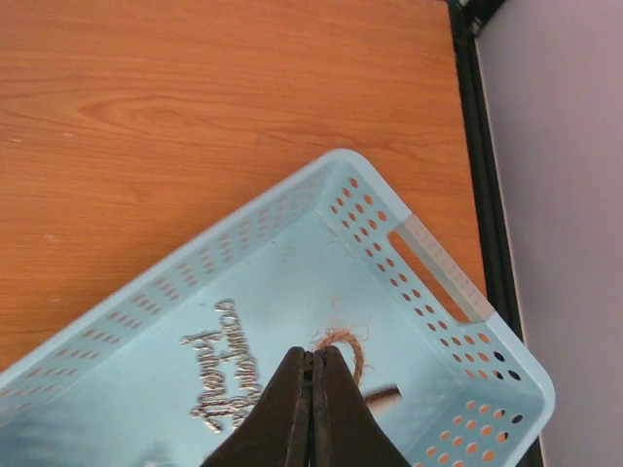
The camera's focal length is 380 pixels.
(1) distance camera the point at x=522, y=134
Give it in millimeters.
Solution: 403 mm.
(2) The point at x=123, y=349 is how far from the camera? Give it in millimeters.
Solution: 263 mm.
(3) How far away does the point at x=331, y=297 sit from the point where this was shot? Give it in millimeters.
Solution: 303 mm.
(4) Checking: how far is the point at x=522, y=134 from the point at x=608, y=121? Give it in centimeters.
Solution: 9.6 cm.
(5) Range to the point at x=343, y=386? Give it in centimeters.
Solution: 7.0 cm.
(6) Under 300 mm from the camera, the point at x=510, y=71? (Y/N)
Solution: N.
